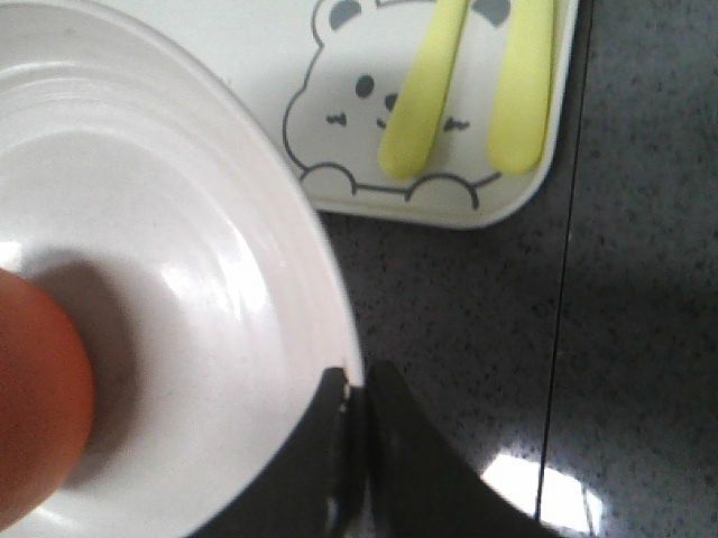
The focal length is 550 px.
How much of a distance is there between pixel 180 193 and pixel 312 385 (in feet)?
0.186

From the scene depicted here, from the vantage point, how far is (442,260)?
235 mm

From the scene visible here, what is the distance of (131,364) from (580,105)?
191 millimetres

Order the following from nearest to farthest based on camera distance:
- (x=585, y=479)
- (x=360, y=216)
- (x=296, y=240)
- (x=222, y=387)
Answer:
(x=296, y=240)
(x=222, y=387)
(x=585, y=479)
(x=360, y=216)

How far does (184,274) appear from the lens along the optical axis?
140 mm

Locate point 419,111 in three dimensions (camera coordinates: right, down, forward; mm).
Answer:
(28, -63, 242)

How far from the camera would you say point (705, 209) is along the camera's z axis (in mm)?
202

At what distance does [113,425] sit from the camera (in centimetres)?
15.4

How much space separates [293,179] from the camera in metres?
0.113

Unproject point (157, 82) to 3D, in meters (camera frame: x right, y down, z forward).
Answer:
(-0.043, -0.038, 0.122)

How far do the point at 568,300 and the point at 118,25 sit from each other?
0.177 metres

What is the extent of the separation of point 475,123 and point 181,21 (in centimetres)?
18.6

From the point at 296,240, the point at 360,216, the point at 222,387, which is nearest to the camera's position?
the point at 296,240

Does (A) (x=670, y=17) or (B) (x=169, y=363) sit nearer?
(B) (x=169, y=363)

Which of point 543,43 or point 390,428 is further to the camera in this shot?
point 543,43

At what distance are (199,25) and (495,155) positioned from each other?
188mm

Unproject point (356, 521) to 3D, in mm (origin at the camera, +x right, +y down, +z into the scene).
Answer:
(0, 47, 98)

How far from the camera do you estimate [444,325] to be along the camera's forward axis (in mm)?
231

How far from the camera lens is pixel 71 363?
146 millimetres

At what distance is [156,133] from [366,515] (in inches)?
3.86

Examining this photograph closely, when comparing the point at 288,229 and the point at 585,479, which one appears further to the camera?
the point at 585,479

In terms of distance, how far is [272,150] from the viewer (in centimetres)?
11.4

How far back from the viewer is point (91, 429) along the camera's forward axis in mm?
155
